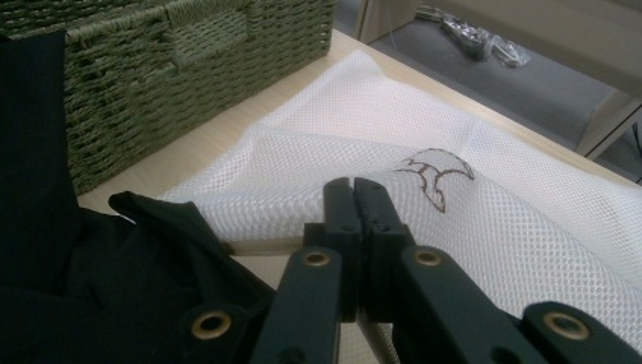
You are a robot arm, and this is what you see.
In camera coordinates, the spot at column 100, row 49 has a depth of 8.8 inches.
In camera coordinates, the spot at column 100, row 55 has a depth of 8.9 inches.
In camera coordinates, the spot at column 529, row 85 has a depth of 73.6 inches.
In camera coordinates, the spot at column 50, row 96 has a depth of 7.8 inches.
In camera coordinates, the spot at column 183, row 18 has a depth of 10.2 inches.
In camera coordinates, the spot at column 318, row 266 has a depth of 2.7 inches.
